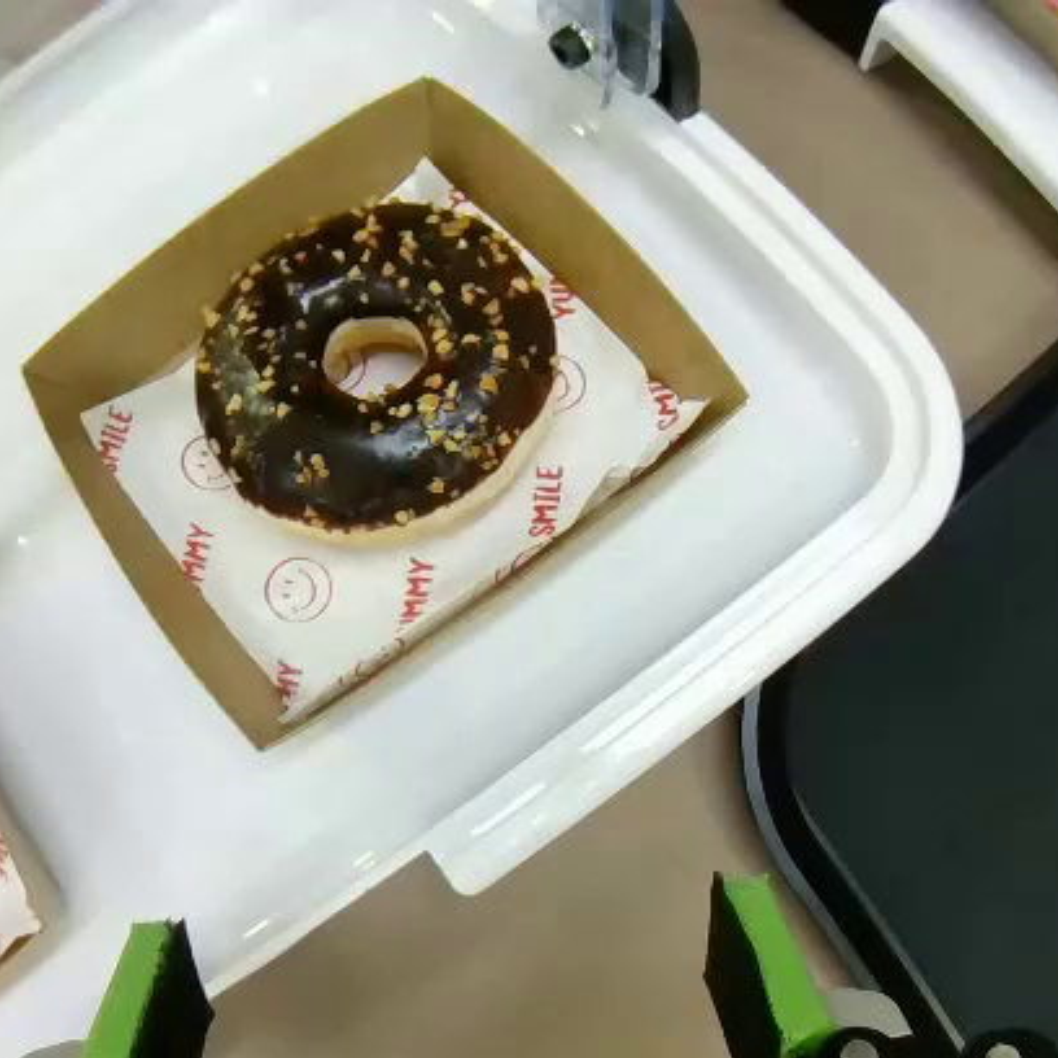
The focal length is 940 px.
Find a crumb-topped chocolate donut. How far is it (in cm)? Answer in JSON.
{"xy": [387, 273], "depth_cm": 22.7}
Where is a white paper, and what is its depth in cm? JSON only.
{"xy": [320, 610], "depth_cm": 24.5}
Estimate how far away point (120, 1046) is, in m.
0.11
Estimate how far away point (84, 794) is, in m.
0.26
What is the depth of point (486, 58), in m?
0.26
